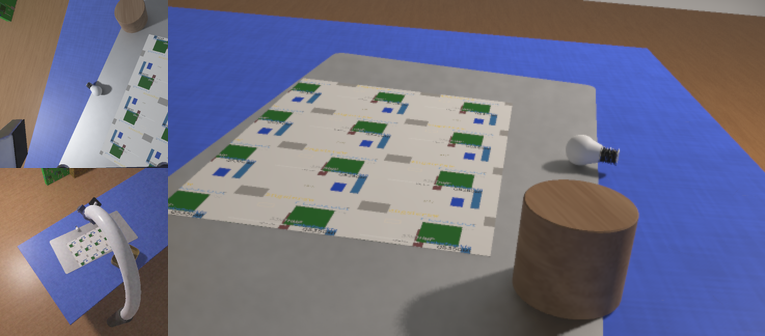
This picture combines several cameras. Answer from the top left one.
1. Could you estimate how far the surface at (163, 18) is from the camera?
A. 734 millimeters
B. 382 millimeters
B
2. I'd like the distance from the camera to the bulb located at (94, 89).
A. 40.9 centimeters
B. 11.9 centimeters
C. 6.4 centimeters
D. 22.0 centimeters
A
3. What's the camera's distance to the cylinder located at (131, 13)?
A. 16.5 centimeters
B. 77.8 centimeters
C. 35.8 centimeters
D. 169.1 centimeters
C
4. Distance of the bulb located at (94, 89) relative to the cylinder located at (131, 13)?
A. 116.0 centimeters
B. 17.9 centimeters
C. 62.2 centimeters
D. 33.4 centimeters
B
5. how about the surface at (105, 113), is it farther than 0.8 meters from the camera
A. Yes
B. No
B
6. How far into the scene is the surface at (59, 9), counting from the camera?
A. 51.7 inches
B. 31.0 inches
A
